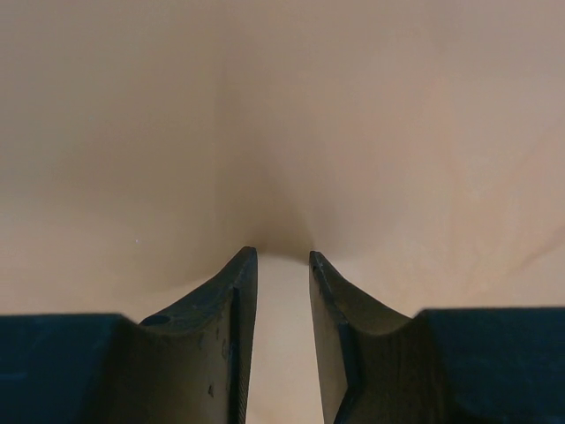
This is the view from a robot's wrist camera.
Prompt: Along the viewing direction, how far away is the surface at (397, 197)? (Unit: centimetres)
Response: 15.6 centimetres

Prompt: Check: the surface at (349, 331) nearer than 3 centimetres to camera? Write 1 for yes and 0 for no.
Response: 0

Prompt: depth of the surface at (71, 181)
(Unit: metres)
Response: 0.135 metres

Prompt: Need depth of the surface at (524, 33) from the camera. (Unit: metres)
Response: 0.141 metres

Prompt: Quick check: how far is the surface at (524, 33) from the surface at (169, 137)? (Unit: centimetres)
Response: 15.1 centimetres

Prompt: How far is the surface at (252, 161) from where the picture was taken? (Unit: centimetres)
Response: 14.2 centimetres

